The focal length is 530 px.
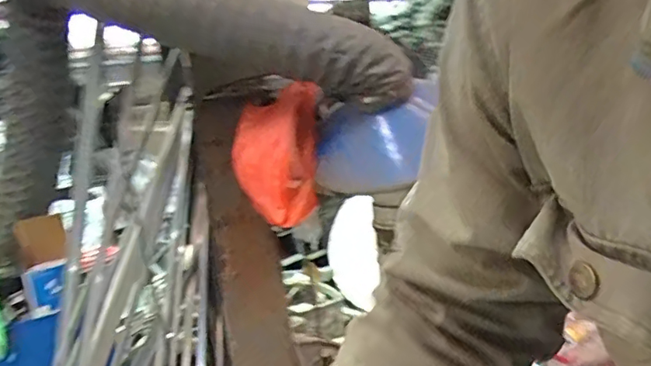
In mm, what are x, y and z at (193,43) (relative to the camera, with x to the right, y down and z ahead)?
(-279, -296, 1135)

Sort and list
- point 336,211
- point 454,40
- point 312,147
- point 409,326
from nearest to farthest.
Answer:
point 454,40, point 409,326, point 312,147, point 336,211

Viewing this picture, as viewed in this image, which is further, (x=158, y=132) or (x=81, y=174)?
(x=81, y=174)

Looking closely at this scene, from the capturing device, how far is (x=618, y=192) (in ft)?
0.829

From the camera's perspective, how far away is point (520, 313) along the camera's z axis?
371mm

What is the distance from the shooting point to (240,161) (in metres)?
1.167

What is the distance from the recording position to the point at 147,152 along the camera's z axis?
1351 mm

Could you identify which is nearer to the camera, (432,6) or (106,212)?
(106,212)

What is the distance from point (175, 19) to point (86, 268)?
0.763 m

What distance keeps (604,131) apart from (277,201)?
943 millimetres

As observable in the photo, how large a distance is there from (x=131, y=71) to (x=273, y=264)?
618 millimetres

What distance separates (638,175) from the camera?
0.818ft

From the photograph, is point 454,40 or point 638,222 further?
point 454,40

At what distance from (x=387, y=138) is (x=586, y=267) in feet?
3.032

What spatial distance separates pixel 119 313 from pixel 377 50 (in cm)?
94.4

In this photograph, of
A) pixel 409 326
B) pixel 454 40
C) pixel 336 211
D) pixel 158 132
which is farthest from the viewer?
pixel 336 211

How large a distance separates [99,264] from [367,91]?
0.867 metres

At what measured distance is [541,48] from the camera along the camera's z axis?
0.260m

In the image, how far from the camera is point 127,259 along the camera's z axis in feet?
4.551

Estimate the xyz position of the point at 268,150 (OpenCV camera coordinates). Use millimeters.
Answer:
(-123, -71, 1149)

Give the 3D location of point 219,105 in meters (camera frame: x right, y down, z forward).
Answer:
(-0.245, -0.181, 1.238)

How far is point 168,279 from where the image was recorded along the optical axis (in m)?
1.436

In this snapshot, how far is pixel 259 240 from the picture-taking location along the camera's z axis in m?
1.407
